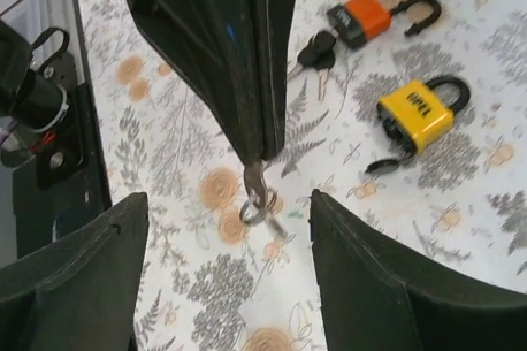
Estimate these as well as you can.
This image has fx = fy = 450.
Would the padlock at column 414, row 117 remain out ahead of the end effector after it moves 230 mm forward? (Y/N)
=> N
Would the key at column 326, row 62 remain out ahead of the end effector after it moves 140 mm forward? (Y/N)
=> Y
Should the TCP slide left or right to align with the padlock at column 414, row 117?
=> The answer is right.
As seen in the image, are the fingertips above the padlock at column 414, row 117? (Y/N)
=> N.
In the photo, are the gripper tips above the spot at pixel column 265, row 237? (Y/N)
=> Y.
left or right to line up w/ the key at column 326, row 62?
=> The key at column 326, row 62? right.
